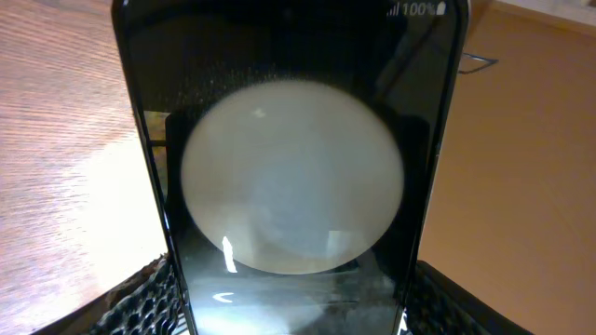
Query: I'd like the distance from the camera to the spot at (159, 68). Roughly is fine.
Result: Its depth is about 7 cm.
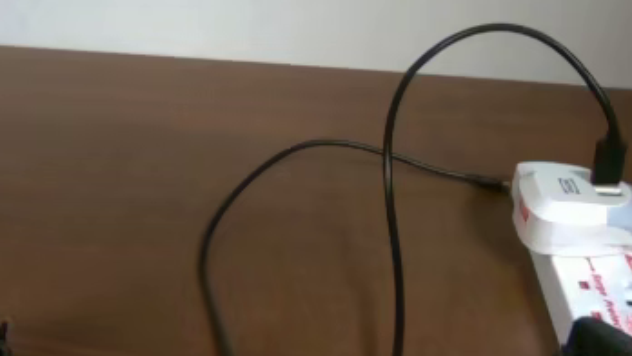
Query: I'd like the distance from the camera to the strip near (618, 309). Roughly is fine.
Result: Its depth is about 32 cm.
